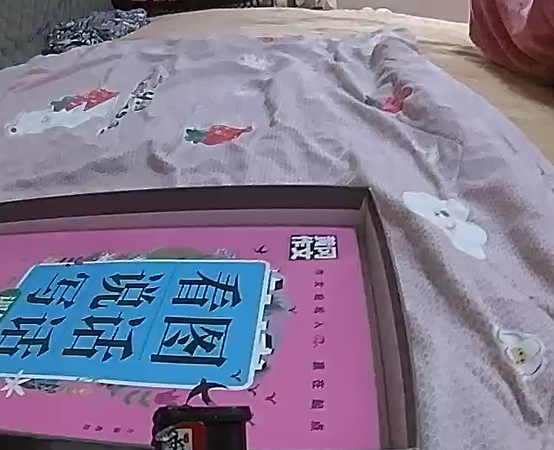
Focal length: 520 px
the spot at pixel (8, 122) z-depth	61 centimetres.
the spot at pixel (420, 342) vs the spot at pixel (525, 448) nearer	The spot at pixel (525, 448).
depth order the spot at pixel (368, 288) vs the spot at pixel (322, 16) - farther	The spot at pixel (322, 16).
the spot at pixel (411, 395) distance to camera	18 centimetres.
